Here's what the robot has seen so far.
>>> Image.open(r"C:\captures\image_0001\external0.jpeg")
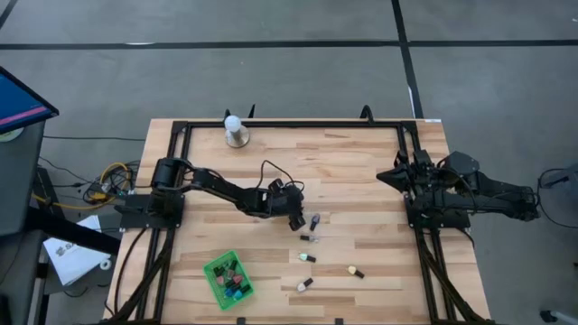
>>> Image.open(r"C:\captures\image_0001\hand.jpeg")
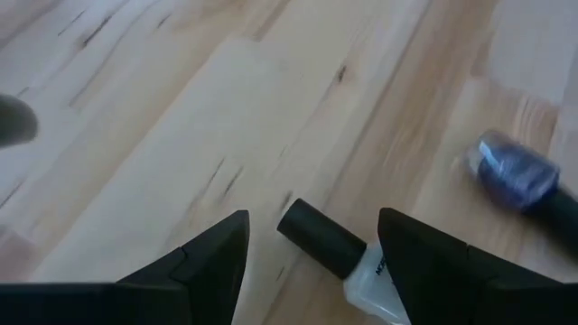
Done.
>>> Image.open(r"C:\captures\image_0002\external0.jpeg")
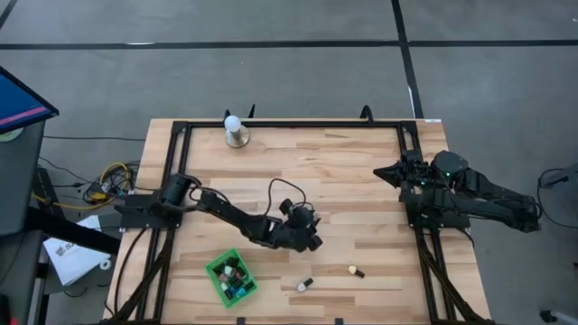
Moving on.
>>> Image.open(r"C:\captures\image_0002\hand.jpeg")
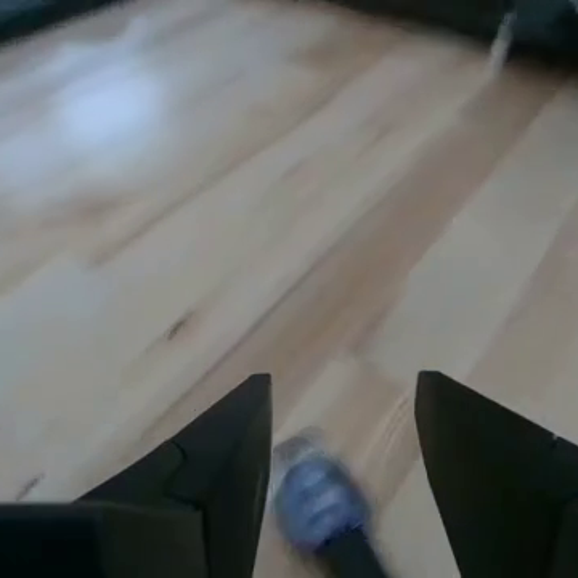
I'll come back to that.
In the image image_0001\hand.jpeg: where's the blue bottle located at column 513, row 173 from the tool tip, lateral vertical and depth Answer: Right: 0.078 m, up: 0.013 m, forward: 0.010 m
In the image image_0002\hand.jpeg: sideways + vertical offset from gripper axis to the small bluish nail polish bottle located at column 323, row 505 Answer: Left: 0.004 m, down: 0.051 m
